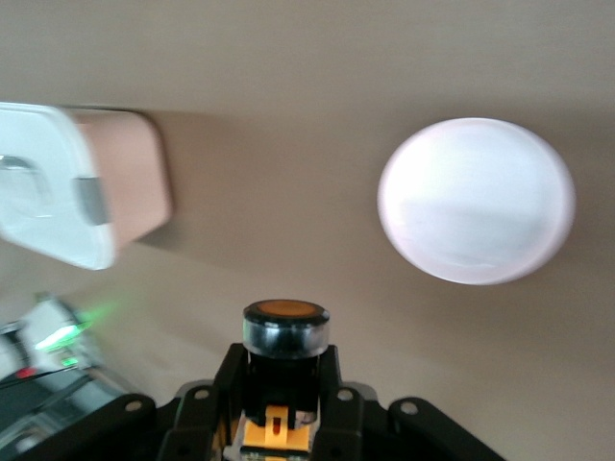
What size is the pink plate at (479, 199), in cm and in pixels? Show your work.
Physical size: about 18.6 cm
Opposite edges: (476, 118), (476, 284)
Size in pixels = 284 - 118 = 166 px
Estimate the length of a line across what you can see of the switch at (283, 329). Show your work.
Physical size: about 3.3 cm
Opposite edges: (242, 329), (329, 329)
Size in pixels = 329 - 242 = 87 px
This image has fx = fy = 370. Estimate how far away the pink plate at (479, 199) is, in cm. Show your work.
Distance = focal length * physical size / size in pixels = 370 * 18.6 / 166 = 41.5 cm
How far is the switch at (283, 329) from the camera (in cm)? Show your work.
Distance = focal length * physical size / size in pixels = 370 * 3.3 / 87 = 14.0 cm
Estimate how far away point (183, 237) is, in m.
0.666
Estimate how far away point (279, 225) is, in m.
0.549
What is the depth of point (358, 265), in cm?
51.0
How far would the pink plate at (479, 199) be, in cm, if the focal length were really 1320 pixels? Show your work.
Distance = focal length * physical size / size in pixels = 1320 * 18.6 / 166 = 147.9 cm
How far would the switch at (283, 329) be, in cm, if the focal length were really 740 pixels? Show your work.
Distance = focal length * physical size / size in pixels = 740 * 3.3 / 87 = 28.1 cm
